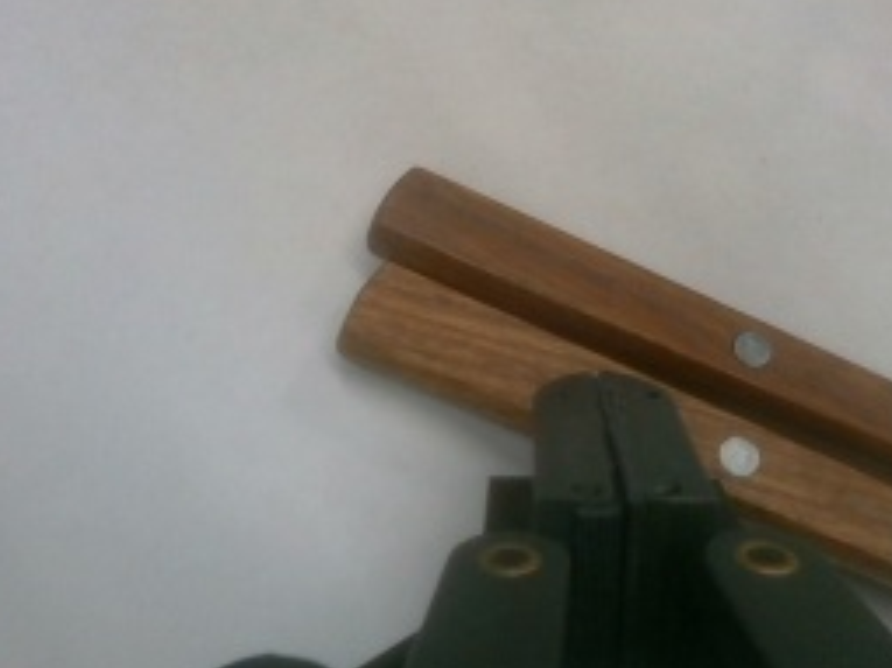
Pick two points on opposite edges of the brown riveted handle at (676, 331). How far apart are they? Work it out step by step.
Real span ≈ 1.2 cm
Endpoints: (657, 375), (694, 292)
Span in the image = √((694 − 657)² + (375 − 292)²) = 91 px
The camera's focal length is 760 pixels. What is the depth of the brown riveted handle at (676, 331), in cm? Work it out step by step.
Distance = focal length × real span ÷ span in the image = 760 × 1.2 ÷ 91 = 10.0 cm
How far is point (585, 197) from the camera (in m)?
0.136
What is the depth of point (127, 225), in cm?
12.7
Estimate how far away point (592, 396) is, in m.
0.093
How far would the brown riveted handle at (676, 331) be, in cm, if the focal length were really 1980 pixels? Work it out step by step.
Distance = focal length × real span ÷ span in the image = 1980 × 1.2 ÷ 91 = 26.1 cm
